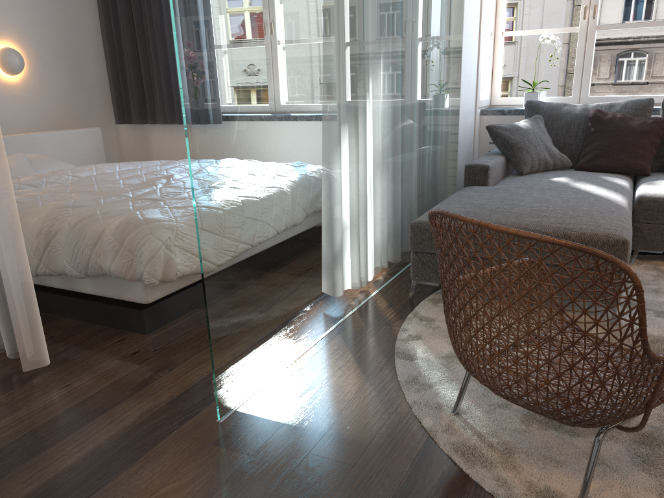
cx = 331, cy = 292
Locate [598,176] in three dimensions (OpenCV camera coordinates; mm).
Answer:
(1671, -725, 3600)

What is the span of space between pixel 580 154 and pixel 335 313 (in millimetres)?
2375

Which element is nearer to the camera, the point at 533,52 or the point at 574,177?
the point at 574,177

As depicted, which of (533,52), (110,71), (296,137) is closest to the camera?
(296,137)

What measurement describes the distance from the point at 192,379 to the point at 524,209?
5.74 feet

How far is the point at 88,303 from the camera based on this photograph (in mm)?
2707

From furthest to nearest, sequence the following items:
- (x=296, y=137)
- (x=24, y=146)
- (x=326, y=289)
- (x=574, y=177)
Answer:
1. (x=24, y=146)
2. (x=574, y=177)
3. (x=326, y=289)
4. (x=296, y=137)

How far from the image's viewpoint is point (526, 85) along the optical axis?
5655 cm

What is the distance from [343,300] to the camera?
266 centimetres

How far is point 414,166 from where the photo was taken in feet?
10.8

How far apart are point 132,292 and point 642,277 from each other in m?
2.61

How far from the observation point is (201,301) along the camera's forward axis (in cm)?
292

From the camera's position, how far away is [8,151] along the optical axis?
411cm

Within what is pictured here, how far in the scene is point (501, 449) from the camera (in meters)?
1.70

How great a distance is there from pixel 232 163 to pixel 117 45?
3.95 metres

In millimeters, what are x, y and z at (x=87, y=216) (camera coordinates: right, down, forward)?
(-1069, -330, 2512)

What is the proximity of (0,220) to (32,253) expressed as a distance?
2.06ft

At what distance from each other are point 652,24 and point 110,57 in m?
4.34

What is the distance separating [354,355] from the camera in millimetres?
2339

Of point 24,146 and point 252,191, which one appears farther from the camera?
point 24,146

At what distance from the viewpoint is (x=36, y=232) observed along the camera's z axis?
101 inches

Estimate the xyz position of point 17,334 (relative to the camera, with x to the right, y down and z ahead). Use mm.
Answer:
(-1163, 158, 2123)

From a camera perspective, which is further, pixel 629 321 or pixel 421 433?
pixel 421 433
